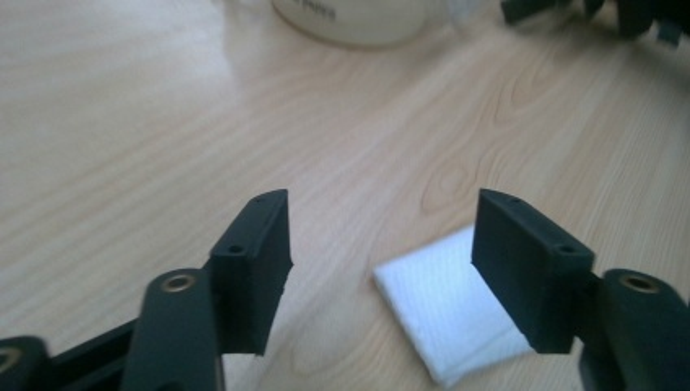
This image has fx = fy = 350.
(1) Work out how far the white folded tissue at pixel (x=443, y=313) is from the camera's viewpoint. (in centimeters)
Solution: approx. 16.9 cm
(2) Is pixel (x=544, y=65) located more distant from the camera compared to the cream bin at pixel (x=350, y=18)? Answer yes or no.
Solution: yes
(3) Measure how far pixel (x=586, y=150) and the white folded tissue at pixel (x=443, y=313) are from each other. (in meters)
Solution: approx. 0.191 m
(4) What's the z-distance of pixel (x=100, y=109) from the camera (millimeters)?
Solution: approx. 204 mm
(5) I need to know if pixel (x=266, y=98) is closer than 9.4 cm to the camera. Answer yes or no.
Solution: no
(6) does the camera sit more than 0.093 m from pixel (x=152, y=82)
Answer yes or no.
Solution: yes
